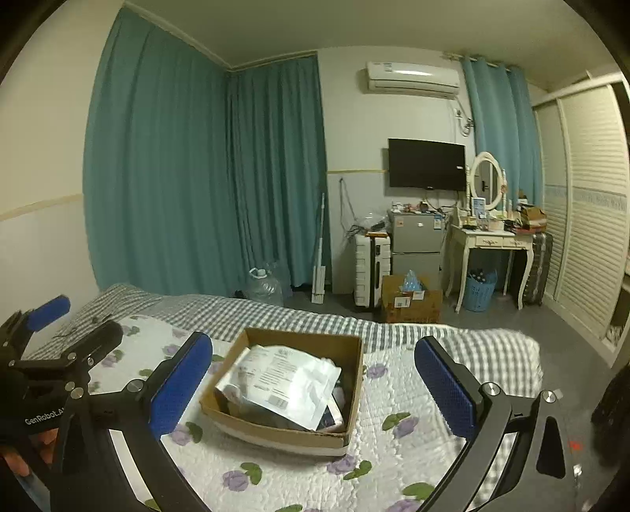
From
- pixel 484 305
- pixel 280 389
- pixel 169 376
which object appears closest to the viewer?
pixel 169 376

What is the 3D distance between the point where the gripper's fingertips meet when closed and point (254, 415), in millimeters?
249

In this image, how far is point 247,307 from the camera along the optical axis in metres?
0.681

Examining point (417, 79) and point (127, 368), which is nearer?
point (127, 368)

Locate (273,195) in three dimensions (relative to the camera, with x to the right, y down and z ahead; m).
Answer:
(-0.389, -0.650, 2.237)

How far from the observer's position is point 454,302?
6.231 ft

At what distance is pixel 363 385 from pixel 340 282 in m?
1.911

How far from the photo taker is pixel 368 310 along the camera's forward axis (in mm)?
1962

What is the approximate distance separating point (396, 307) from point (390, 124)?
1.554 metres

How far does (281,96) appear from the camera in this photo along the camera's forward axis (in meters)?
1.939

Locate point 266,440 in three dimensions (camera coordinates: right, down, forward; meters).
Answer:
(-0.068, 0.252, 0.275)

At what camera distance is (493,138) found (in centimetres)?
155.7

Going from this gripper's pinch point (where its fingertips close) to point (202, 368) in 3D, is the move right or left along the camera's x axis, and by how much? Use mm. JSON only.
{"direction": "left", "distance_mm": 50}

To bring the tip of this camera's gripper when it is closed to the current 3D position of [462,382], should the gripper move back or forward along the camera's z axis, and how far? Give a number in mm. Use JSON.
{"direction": "back", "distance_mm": 64}

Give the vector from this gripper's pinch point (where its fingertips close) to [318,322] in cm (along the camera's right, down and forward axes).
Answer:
(0.9, 11.0, 47.0)

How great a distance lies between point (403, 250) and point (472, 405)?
1.815 metres

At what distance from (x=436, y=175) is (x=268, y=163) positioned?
155.4 centimetres

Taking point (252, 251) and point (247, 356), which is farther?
point (252, 251)

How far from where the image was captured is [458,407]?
2.39 inches

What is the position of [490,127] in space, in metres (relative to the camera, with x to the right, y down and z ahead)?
(1.629, -1.264, 1.533)

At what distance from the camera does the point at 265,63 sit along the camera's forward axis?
72.56 inches

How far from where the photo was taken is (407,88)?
163.0 cm

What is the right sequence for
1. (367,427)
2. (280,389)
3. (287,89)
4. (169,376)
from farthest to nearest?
(287,89), (367,427), (280,389), (169,376)

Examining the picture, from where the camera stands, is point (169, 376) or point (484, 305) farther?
point (484, 305)

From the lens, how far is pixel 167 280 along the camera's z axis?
1.373 meters

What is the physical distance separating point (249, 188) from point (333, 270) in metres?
1.149

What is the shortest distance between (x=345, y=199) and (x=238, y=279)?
1.283 m
